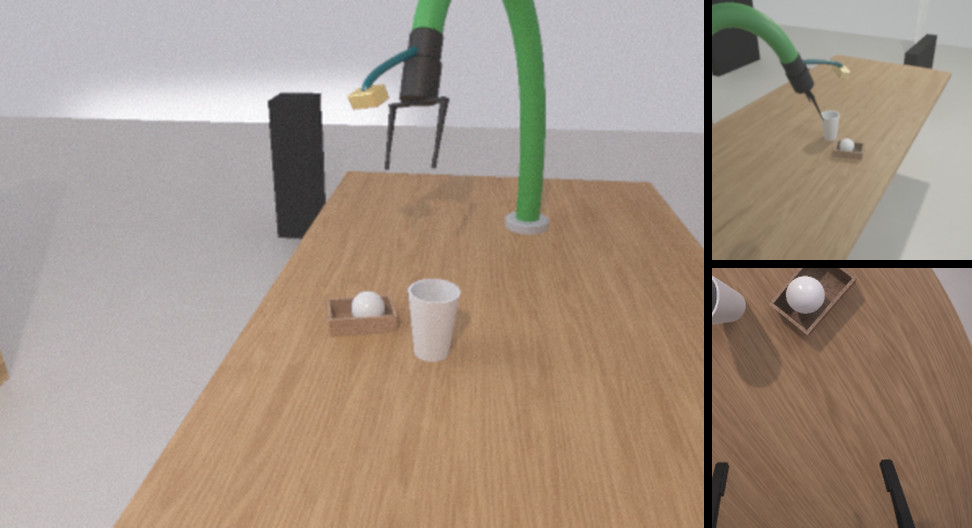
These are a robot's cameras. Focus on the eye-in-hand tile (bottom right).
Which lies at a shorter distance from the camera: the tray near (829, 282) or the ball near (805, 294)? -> ball
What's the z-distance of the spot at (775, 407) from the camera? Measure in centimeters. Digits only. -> 34.1
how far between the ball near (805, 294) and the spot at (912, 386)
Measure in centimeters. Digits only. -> 20.5
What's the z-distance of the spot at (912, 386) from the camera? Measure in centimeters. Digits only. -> 33.4
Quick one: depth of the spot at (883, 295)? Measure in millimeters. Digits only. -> 297
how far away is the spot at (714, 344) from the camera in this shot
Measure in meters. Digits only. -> 0.309
